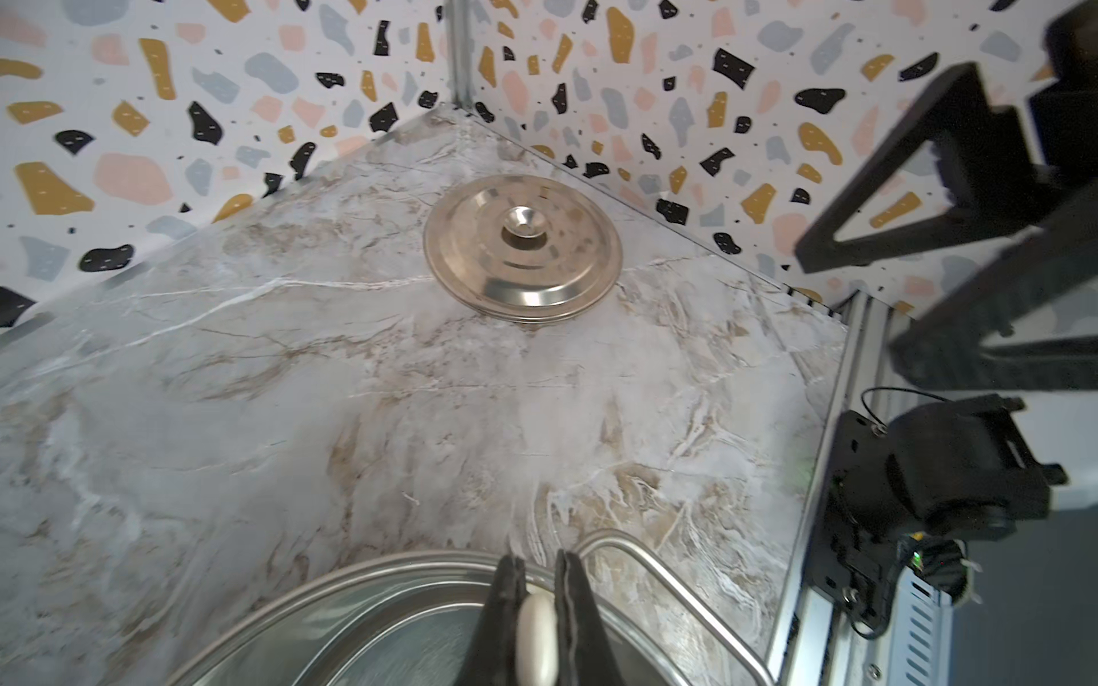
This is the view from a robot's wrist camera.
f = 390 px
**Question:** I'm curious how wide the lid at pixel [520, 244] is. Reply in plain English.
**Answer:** The physical width of the lid at pixel [520, 244] comes out to 259 mm.

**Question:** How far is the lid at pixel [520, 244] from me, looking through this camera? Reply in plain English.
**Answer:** The camera is separated from the lid at pixel [520, 244] by 485 mm.

